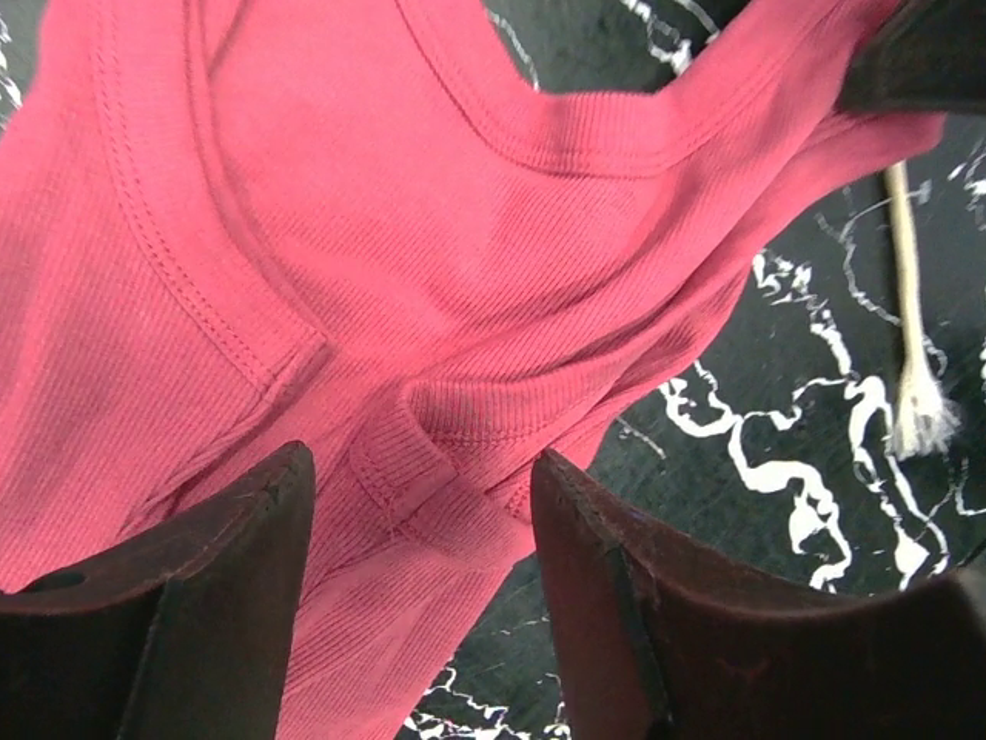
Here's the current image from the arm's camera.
Need depth of the ribbed cloth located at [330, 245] from the camera. (in millimeters)
170 mm
Is the gripper more to the left than the ribbed cloth is? True or false?
false
